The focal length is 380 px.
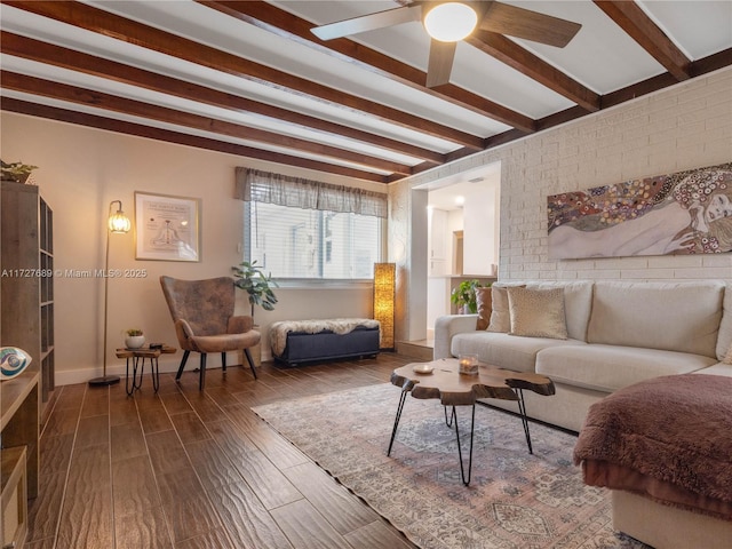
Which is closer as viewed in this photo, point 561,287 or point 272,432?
point 272,432

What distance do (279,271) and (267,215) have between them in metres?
0.72

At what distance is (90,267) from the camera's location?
3.72 meters

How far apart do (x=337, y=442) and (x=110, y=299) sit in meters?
2.91

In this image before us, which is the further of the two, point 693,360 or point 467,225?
point 467,225

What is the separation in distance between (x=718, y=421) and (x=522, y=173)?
10.1 feet

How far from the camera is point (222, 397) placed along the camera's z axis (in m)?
3.21

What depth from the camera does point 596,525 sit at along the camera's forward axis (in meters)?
1.52

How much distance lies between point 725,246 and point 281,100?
3533 mm

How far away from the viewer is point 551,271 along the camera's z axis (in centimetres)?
359

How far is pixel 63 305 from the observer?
11.8 feet

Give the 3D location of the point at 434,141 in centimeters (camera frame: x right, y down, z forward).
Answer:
(78, -153, 437)

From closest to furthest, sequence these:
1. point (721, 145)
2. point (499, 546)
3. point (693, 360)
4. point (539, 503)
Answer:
point (499, 546)
point (539, 503)
point (693, 360)
point (721, 145)

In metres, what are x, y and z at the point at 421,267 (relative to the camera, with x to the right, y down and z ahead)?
(0.77, -0.10, 5.32)

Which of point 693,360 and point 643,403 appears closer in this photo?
point 643,403

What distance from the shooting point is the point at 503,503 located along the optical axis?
1655 millimetres

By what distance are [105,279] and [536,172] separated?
4.39 meters

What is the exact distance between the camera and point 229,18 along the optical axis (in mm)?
2314

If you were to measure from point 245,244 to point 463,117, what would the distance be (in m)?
2.81

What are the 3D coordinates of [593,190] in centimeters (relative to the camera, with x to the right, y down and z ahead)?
(195, -72, 327)

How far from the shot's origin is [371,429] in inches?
98.0

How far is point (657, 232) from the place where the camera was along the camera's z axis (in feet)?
9.43

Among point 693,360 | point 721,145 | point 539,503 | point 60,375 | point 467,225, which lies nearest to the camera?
point 539,503
